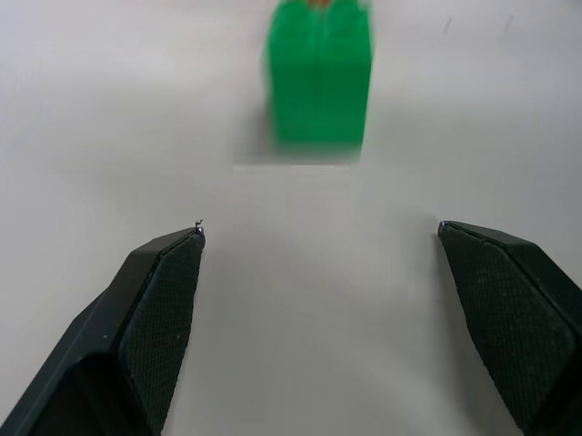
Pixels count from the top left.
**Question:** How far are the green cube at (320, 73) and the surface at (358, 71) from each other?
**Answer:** It's about 1.1 cm.

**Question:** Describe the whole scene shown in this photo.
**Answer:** A bright green block sits near the top of the view on a pale, slightly shiny surface that shows its faint reflection. Dark, textured gripper fingers reach in from the lower left and lower right. The surface between them is empty.

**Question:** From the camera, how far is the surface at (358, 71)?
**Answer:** Estimated at 10.2 cm.

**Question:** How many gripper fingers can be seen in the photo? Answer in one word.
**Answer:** Two

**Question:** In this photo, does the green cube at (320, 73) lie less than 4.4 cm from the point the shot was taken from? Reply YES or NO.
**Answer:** NO

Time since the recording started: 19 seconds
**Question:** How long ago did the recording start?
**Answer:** 19 seconds ago

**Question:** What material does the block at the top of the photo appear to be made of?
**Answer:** It appears to be made of plastic.

